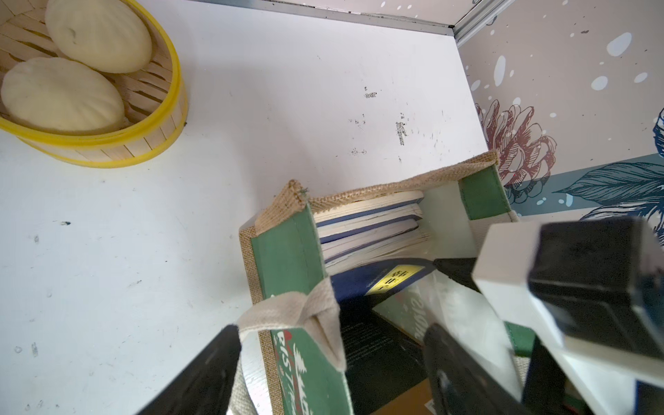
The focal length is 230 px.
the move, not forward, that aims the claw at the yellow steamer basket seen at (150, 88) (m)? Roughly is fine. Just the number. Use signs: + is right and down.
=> [-0.20, -0.08]
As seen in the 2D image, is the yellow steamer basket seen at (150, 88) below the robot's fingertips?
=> no
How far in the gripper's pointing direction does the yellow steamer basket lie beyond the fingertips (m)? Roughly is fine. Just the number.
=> 0.22
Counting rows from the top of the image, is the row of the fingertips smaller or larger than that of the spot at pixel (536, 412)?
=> smaller
